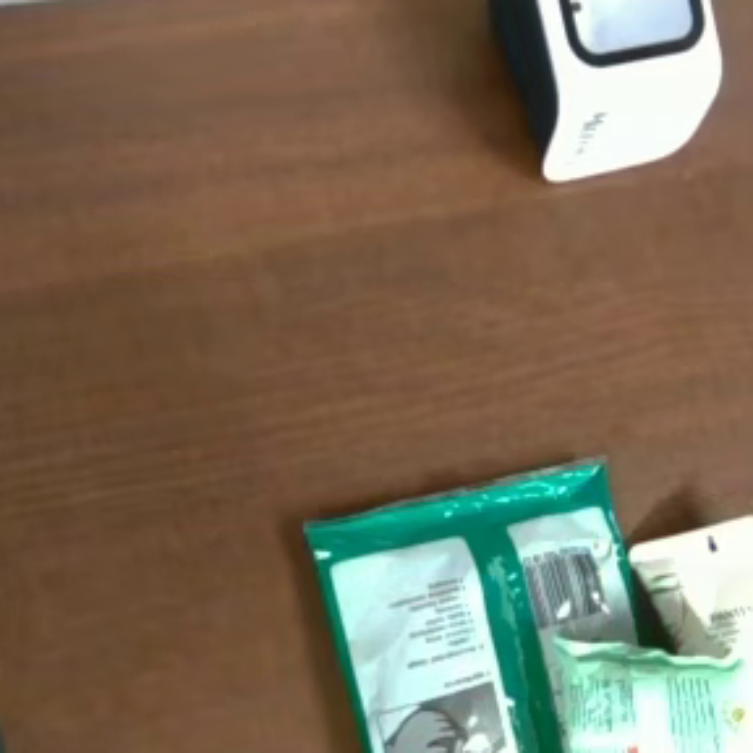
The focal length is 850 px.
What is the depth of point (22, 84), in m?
0.402
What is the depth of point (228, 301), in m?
0.395
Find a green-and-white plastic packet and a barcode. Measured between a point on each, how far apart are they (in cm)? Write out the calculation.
Green-and-white plastic packet: pixel (722, 573), depth ≈ 37.6 cm
Barcode: pixel (566, 589), depth ≈ 37.5 cm
Offset in the image plane ≈ 7.0 cm
Depth offset = 37.6 - 37.5 = 0.1 cm
Total distance = √(offset in the image plane² + depth offset²) = √(7.0² + 0.1²) = 7.0 cm
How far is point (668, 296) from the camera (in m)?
0.440
